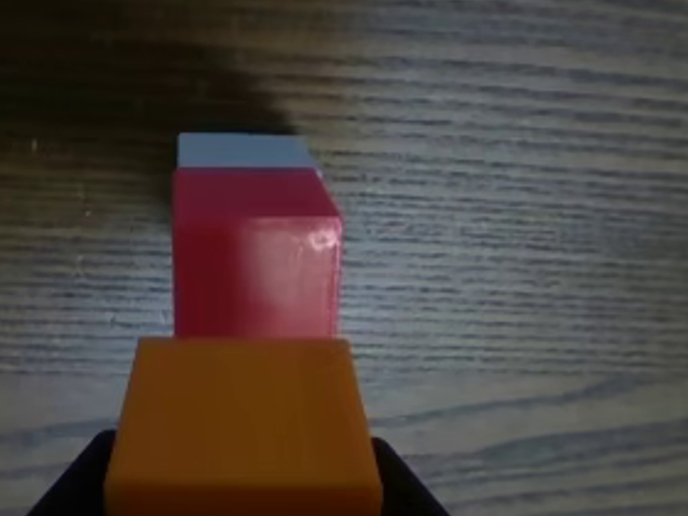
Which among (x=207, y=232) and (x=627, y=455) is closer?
(x=207, y=232)

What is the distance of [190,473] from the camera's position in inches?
3.07

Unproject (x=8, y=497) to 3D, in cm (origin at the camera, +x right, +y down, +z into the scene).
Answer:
(-8.0, 5.7, 18.5)

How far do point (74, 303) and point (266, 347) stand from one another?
0.298 ft

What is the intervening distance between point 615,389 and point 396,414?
54mm

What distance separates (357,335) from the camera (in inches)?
7.38

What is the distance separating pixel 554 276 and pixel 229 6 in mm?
96

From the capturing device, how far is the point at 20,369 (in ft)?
0.569

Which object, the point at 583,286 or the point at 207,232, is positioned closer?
the point at 207,232

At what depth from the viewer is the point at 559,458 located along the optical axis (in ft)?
0.694

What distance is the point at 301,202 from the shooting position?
0.126m

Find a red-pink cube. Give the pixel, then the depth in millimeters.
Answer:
(259, 256), 119 millimeters

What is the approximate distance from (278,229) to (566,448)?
12.3 centimetres

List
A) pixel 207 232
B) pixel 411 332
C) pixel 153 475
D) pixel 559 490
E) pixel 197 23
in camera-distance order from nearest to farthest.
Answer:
pixel 153 475 → pixel 207 232 → pixel 197 23 → pixel 411 332 → pixel 559 490

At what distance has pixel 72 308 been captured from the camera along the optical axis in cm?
17.1

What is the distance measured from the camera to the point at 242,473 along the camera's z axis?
0.258 feet

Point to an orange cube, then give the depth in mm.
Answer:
(246,458), 80 mm

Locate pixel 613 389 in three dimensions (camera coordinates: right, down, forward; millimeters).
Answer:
(64, 31, 207)

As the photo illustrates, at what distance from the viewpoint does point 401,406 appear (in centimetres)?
19.7
